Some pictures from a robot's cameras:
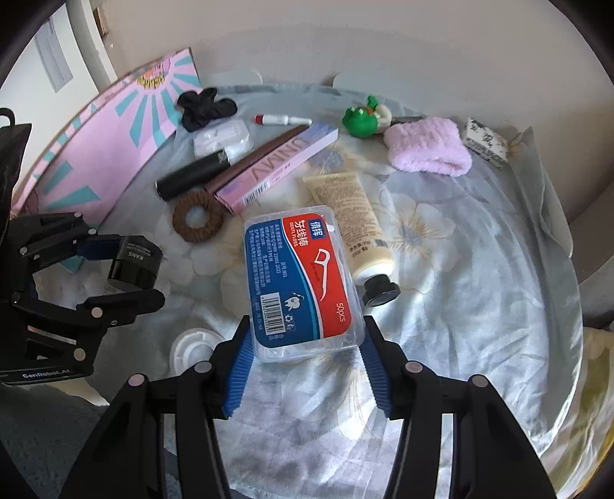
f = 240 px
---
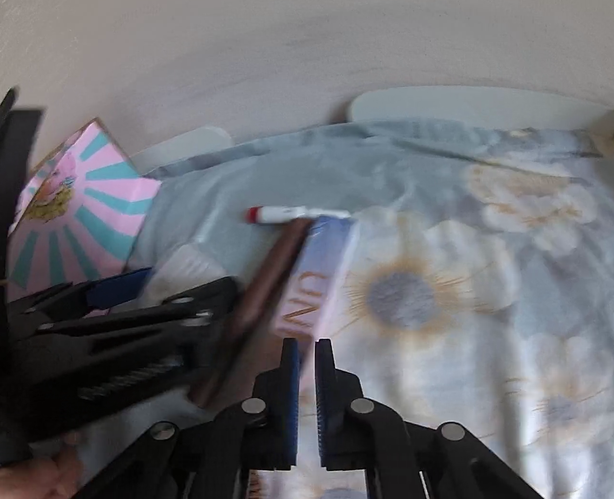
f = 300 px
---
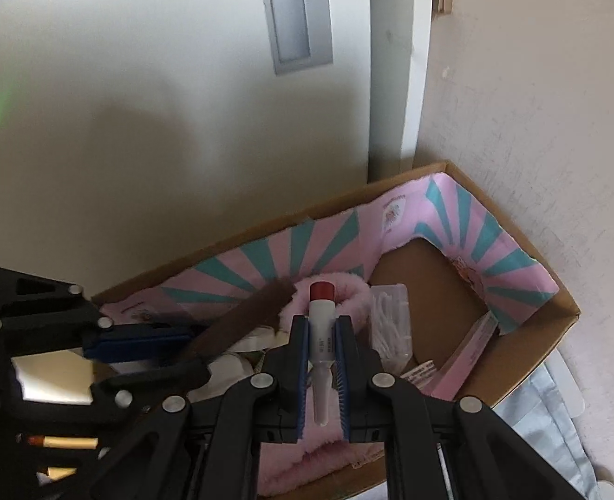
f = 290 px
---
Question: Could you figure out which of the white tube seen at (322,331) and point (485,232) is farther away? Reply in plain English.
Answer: Probably point (485,232).

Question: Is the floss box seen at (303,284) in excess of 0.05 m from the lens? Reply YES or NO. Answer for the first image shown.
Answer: YES

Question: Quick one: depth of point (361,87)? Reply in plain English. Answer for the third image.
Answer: The camera is 0.195 m from point (361,87).

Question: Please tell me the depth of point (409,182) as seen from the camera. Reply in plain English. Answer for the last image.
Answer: Around 0.203 m.

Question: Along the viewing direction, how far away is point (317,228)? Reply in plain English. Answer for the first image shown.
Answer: 0.122 m.

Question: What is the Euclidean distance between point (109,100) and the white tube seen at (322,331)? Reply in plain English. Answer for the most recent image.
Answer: Roughly 0.189 m.

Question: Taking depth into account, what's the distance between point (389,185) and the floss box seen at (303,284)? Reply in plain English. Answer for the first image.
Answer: Just about 0.135 m.

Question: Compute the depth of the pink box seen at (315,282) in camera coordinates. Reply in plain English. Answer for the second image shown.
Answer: 0.121 m from the camera.

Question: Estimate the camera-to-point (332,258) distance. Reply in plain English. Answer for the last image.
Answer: Close to 0.212 m.

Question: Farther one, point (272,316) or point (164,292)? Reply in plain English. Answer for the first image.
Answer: Point (164,292).

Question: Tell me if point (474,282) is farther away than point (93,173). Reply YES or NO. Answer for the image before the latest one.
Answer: NO

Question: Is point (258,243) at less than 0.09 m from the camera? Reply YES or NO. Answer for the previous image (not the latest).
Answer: NO

